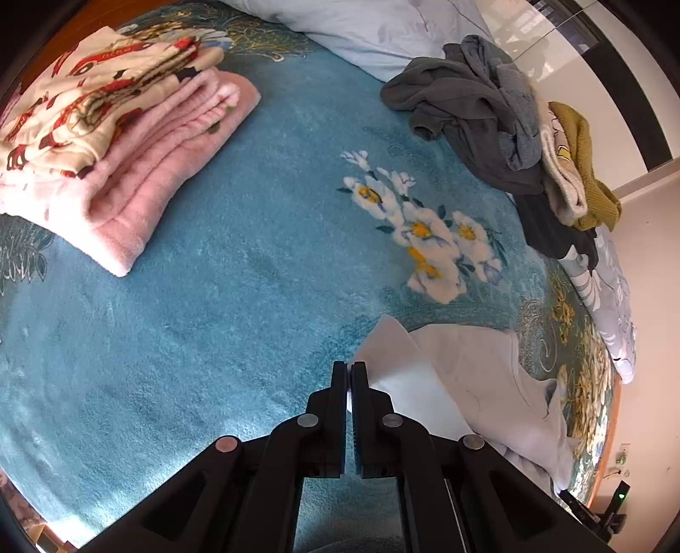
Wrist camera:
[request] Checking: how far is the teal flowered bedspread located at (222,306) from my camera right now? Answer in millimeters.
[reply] 171 mm
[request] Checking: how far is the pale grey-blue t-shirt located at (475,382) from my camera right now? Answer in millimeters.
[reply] 229 mm
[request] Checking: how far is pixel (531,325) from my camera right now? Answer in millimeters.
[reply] 311 mm
